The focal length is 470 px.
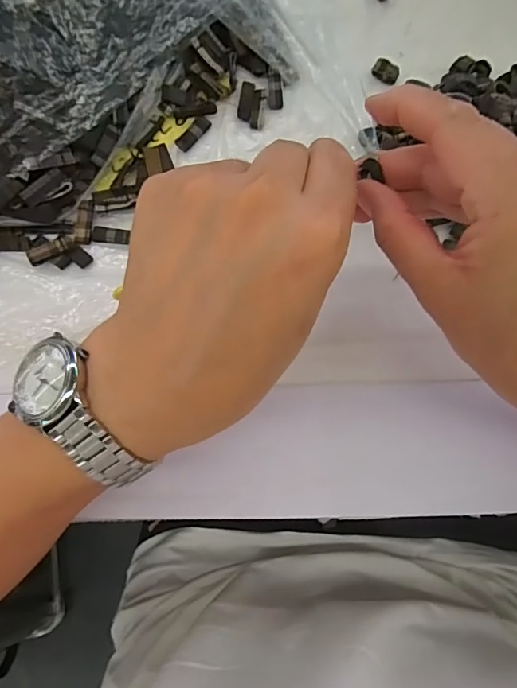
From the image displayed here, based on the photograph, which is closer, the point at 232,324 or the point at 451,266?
the point at 232,324

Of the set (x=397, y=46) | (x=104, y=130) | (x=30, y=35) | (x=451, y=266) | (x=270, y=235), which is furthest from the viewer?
(x=397, y=46)

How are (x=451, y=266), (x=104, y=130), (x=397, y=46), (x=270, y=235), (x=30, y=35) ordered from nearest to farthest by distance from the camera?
(x=270, y=235), (x=451, y=266), (x=30, y=35), (x=104, y=130), (x=397, y=46)

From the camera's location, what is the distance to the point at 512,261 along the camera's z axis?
0.573 feet

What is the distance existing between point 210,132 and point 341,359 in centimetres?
18.0

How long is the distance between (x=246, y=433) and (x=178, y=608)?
22.7 centimetres

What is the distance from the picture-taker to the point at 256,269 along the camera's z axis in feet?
0.547

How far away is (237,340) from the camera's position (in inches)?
6.88

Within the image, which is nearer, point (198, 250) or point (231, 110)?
point (198, 250)

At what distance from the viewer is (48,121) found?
0.289 meters

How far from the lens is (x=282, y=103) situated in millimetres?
333

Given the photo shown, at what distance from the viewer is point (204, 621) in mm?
336

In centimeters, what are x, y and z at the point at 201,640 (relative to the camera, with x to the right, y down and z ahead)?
(-4.0, 20.7, 31.2)

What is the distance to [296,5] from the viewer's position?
32.5cm

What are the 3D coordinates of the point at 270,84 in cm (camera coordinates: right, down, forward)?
(0.9, -18.0, 33.4)

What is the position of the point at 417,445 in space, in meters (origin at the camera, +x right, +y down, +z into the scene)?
(0.098, 0.063, 0.281)

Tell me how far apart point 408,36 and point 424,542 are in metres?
0.428

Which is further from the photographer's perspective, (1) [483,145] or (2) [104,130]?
(2) [104,130]

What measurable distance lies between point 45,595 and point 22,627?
63mm

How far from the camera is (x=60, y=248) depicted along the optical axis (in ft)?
0.990

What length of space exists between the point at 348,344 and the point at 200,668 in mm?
226

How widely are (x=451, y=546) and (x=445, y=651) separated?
0.153m

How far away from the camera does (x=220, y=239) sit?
169 mm
